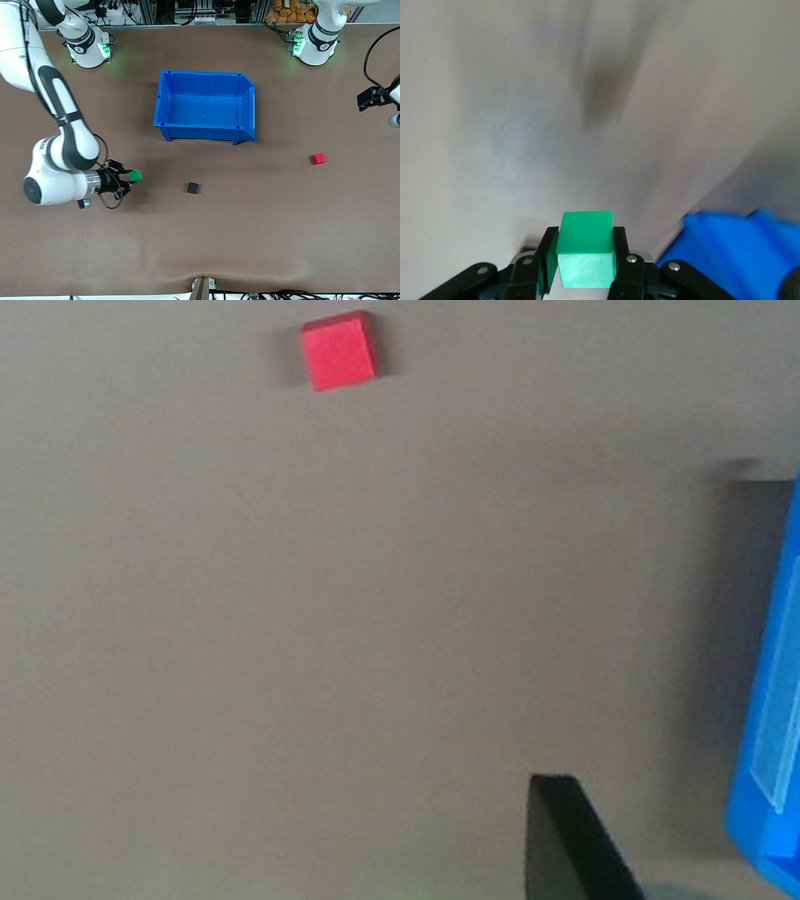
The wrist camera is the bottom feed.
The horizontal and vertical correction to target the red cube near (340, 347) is 1.0 in right and 4.2 in up.
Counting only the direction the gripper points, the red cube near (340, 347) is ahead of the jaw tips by 14.9 in.
